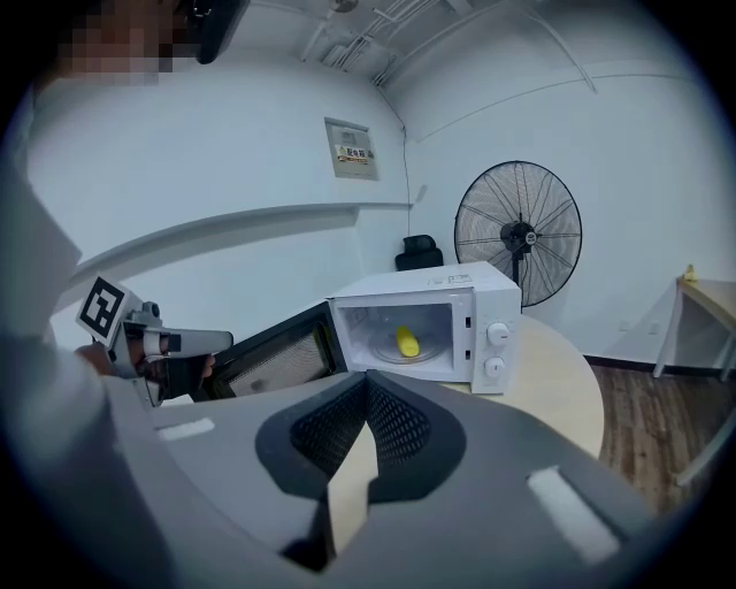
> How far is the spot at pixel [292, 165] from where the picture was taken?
36 inches
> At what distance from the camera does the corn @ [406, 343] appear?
17 inches
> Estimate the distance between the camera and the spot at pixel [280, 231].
42 inches
